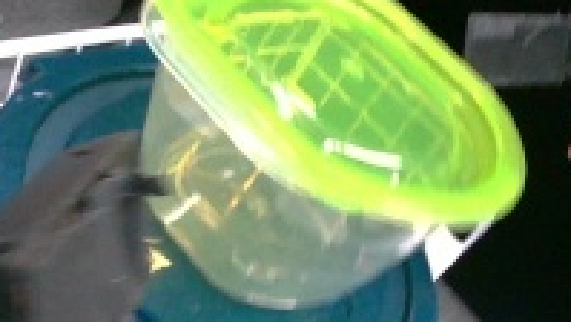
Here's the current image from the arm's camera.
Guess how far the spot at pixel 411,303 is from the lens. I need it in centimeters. The spot at pixel 411,303 sits about 20.4 cm away.
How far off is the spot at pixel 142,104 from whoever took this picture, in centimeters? Its depth is about 21.4 cm.
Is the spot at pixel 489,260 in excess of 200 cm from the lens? No.
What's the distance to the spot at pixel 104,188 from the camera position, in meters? Close to 0.088 m.
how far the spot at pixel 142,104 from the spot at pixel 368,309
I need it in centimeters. About 10.1 cm apart.
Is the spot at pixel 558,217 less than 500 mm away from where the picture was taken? No.
